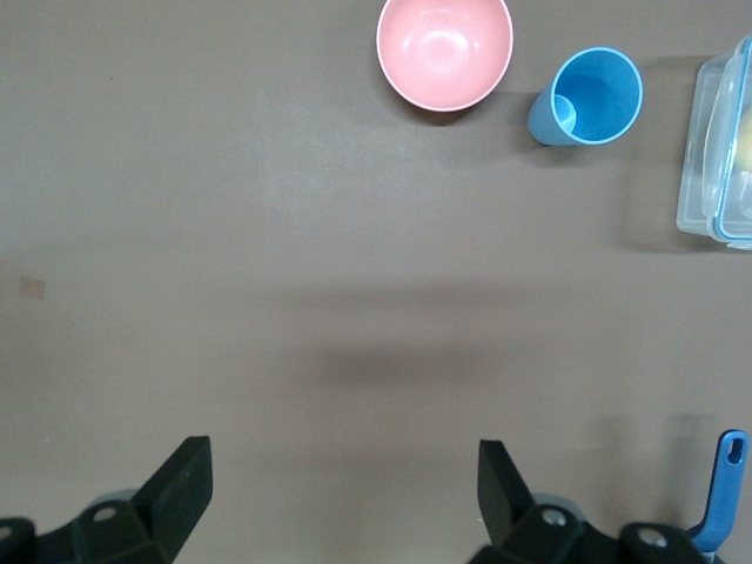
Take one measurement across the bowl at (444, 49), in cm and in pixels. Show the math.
True span: about 13.2 cm
Edges: (378, 55), (510, 55)
Apparent span = 510 - 378 = 132 px
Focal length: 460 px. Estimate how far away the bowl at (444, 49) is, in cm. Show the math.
Distance from the camera = focal length * true span / apparent span = 460 * 13.2 / 132 = 46.0 cm
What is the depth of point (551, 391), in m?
0.561
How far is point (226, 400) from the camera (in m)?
0.560
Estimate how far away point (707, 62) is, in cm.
49.7
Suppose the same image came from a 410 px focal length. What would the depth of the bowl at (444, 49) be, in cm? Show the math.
Distance from the camera = focal length * true span / apparent span = 410 * 13.2 / 132 = 41.0 cm
